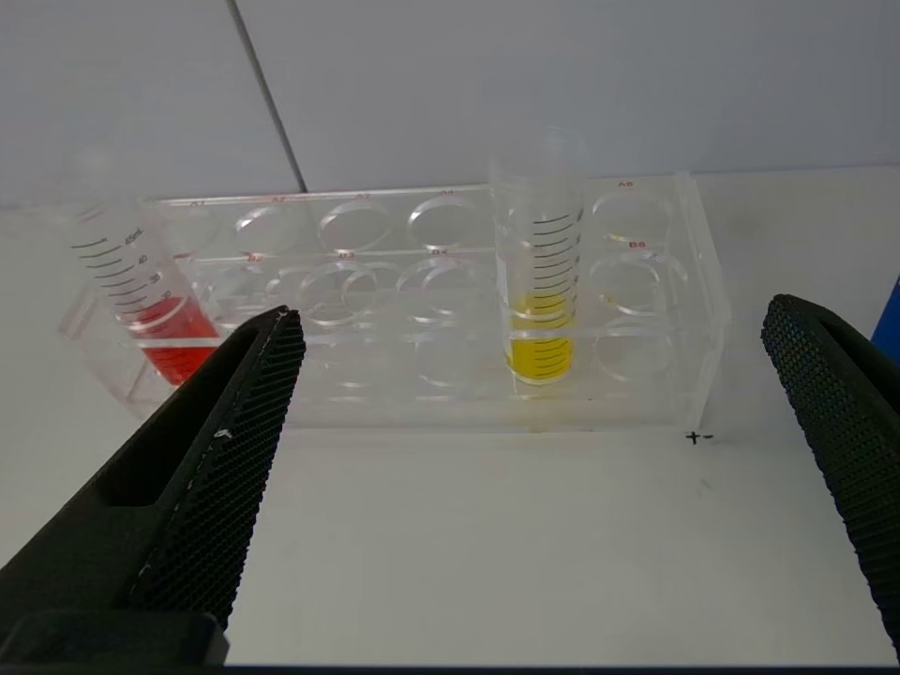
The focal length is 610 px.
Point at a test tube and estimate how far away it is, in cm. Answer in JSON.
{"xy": [542, 312], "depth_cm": 21.2}
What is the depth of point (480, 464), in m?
0.25
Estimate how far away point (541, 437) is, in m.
0.26
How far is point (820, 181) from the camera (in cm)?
34.6
